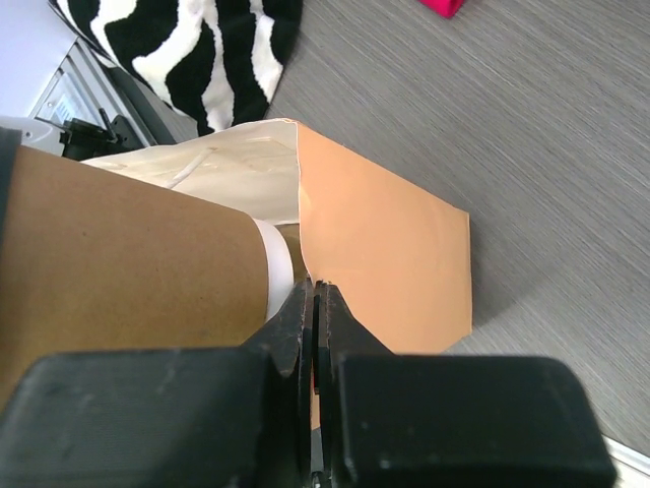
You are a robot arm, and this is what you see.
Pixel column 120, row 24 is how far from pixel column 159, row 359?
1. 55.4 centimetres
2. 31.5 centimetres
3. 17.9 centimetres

1

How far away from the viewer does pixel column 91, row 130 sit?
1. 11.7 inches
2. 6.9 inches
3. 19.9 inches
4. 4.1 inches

3

